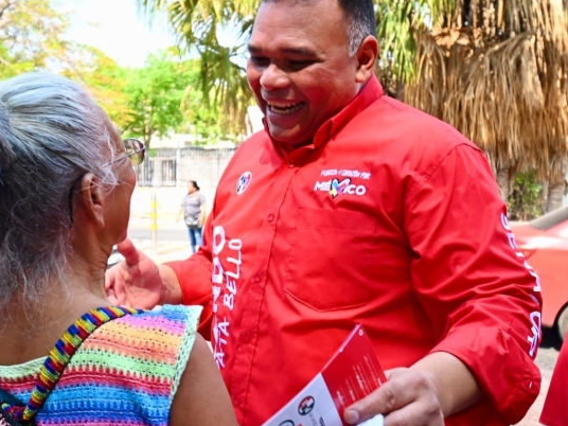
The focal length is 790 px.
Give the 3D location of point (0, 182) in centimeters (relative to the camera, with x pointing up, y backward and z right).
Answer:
(5, -133, -48)

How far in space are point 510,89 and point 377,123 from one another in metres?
9.01

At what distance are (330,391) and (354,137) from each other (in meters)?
0.86

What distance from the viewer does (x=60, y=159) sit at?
1.36 m

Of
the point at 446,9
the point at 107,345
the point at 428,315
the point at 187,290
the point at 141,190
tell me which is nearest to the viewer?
the point at 107,345

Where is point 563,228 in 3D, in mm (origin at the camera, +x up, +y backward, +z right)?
(-158, -8044, 2832)

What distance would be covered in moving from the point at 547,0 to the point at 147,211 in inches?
744

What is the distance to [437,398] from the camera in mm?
1418

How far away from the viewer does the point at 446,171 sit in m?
1.79

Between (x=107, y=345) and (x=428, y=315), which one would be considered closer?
(x=107, y=345)

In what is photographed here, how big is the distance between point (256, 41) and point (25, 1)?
1893 centimetres

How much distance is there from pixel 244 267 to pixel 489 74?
925 centimetres

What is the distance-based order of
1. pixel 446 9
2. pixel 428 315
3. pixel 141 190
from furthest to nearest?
pixel 141 190
pixel 446 9
pixel 428 315

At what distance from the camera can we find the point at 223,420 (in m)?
1.30

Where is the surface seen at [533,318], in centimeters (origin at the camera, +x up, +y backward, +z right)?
(-23, -171, 54)

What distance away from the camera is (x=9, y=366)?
4.35 feet

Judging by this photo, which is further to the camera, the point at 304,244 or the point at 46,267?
the point at 304,244

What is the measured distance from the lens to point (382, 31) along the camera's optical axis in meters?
10.7

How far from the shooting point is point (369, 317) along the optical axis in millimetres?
1856

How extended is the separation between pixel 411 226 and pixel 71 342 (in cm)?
84

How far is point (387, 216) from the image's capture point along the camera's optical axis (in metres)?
1.85

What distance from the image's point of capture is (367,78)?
2.11m

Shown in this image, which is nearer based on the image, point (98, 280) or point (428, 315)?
point (98, 280)
